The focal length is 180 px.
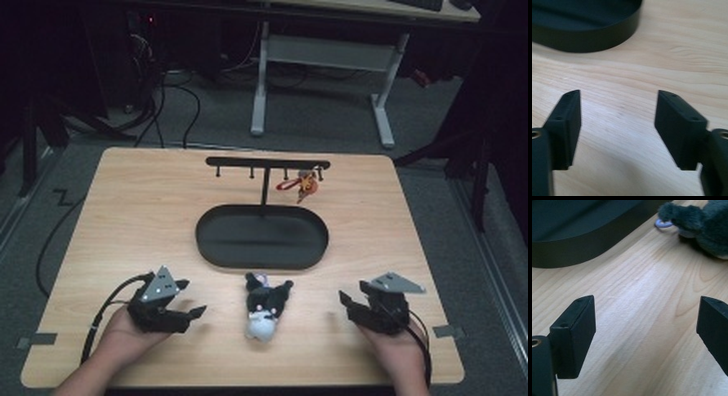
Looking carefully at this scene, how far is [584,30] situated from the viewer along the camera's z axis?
17.1 centimetres

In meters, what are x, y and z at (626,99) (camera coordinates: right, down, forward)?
(-0.004, 0.001, 0.165)

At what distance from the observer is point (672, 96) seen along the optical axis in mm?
99

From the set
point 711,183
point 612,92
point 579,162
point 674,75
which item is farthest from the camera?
point 674,75

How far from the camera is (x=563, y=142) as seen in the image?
0.07 metres

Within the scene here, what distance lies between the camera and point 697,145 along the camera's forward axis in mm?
79

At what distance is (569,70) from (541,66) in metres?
0.03

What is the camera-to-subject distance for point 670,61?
0.655 feet

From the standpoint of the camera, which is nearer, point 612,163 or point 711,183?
point 711,183

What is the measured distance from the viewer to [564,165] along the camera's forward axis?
0.07 m

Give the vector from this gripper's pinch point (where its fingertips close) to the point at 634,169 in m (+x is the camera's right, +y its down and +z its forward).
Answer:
(0.011, 0.046, 0.018)

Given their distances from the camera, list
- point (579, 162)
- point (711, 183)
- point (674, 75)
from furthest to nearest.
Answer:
point (674, 75) > point (579, 162) > point (711, 183)

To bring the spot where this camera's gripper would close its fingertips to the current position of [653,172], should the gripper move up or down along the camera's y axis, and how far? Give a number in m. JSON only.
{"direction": "down", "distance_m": 0.047}

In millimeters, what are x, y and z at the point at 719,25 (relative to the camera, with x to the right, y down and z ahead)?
(115, -95, 248)

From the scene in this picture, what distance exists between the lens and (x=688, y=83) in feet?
0.60

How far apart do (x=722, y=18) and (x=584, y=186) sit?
0.27m

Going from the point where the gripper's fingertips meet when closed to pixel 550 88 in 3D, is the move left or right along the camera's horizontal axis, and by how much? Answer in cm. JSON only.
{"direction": "left", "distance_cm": 6.9}

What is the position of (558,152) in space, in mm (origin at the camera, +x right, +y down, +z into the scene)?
(-30, 23, 71)

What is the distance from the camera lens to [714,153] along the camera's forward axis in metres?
0.07

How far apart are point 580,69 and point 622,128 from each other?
77 mm

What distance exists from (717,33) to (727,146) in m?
0.21

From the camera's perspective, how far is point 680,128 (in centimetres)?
8.1

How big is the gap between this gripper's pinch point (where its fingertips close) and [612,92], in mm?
57

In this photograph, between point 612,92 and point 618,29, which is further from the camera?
point 618,29

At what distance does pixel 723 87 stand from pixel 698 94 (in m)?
0.03

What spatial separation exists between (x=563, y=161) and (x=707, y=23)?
0.825ft
